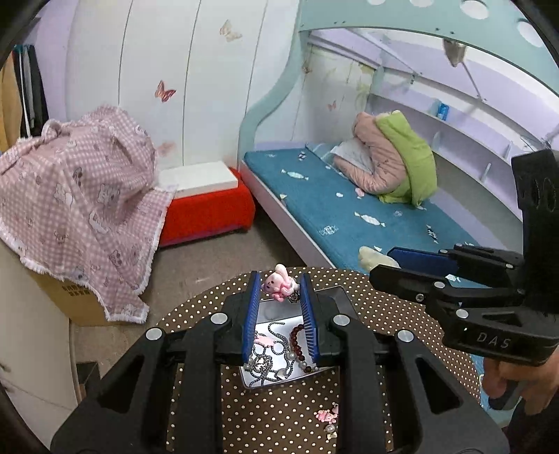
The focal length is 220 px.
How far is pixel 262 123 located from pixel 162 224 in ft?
2.982

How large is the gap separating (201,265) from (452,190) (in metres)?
1.819

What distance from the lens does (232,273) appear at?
1168 millimetres

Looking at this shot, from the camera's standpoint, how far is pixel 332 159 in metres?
1.433

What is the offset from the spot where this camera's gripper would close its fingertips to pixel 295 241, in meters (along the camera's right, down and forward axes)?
(0.075, 0.043, 0.867)

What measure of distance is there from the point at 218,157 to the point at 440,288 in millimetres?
1445

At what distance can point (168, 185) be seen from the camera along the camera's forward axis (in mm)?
1042

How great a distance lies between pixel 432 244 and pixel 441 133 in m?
0.873

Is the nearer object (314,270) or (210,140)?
(314,270)

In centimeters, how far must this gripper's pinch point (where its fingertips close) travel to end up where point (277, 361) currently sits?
16.6

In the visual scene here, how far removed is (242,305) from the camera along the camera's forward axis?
92mm

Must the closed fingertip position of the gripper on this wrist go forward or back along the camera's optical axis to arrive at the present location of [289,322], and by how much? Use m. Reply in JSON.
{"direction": "forward", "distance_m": 0.143}

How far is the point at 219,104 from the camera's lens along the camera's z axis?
112.3 cm

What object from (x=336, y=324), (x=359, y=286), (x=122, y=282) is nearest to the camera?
(x=336, y=324)

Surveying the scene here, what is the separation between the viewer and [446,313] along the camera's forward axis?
78 mm

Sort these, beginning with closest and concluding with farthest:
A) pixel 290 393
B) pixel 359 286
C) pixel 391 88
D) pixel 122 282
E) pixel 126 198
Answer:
pixel 290 393
pixel 359 286
pixel 122 282
pixel 126 198
pixel 391 88

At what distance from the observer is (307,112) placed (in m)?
1.441

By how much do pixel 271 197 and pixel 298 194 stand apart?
146mm

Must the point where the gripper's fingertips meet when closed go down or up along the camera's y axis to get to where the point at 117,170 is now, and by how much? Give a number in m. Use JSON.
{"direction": "up", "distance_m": 0.241}

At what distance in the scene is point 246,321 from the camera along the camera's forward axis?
8.1 centimetres

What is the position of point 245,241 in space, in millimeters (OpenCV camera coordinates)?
(-218, 108, 1370)

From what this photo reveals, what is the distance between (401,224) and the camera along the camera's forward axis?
3.454 ft

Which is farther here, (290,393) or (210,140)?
(210,140)

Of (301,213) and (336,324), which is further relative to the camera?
(301,213)

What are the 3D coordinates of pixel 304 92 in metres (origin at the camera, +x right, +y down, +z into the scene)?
(0.177, -0.946, 1.315)

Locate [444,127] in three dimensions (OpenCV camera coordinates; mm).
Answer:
(1203, -709, 1093)

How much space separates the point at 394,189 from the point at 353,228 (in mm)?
483
